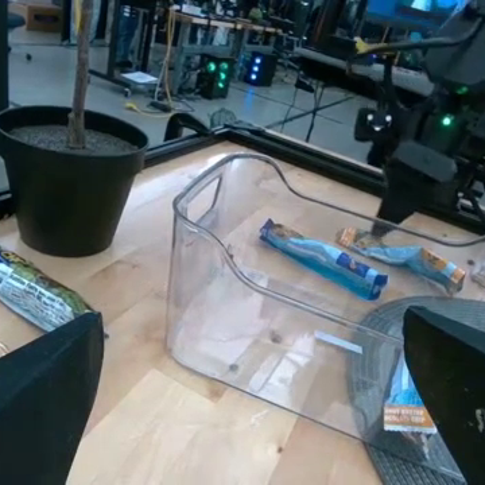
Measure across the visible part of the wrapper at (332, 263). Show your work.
Actual size ~ 13.7 cm
Edges: (264, 225), (380, 290)
Apparent size = sqrt((380 - 264)**2 + (290 - 225)**2) = 133 px
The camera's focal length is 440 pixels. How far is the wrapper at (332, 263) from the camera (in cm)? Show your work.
Depth = focal length * actual size / apparent size = 440 * 13.7 / 133 = 45.3 cm
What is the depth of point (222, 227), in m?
0.498
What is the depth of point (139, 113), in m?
4.044
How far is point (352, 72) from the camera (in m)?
1.142
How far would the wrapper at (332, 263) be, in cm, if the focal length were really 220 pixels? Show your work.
Depth = focal length * actual size / apparent size = 220 * 13.7 / 133 = 22.7 cm
